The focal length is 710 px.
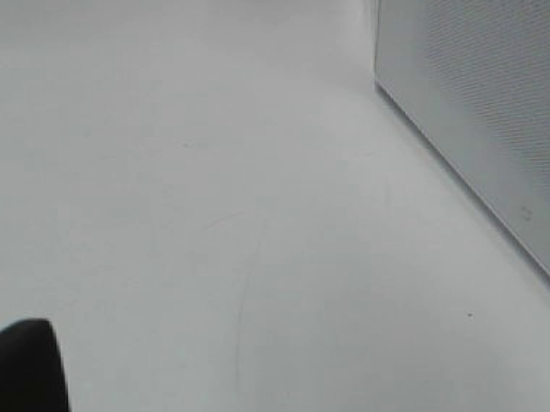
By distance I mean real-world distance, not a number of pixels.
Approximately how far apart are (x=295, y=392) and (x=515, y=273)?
156 mm

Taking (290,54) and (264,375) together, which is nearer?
(264,375)

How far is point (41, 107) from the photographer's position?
0.555 metres

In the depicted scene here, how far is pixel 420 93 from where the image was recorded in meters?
0.488

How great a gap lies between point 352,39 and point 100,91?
20.6 cm

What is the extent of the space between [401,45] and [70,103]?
252 mm

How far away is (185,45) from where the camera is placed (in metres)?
0.598

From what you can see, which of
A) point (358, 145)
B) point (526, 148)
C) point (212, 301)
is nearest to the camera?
point (526, 148)

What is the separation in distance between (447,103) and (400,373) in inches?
7.08

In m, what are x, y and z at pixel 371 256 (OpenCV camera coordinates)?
(0.061, 0.032, 0.449)

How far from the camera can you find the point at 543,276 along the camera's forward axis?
43.2 cm

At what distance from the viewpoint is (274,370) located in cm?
40.2

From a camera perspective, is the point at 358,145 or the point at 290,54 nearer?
the point at 358,145

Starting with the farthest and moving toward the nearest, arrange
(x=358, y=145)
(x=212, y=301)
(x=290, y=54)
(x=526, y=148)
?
(x=290, y=54), (x=358, y=145), (x=212, y=301), (x=526, y=148)

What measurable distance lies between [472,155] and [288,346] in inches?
6.77

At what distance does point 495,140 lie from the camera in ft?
1.396

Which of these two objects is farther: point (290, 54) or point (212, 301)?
point (290, 54)

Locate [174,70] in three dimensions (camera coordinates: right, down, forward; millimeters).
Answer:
(-79, -108, 578)

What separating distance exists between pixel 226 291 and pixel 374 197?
0.120 meters

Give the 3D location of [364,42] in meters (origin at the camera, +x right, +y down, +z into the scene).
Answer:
(0.074, -0.136, 0.591)

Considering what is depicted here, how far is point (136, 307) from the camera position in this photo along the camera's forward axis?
0.434 meters

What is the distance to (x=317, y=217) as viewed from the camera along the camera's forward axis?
0.472 metres

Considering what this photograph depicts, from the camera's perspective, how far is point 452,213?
468 millimetres
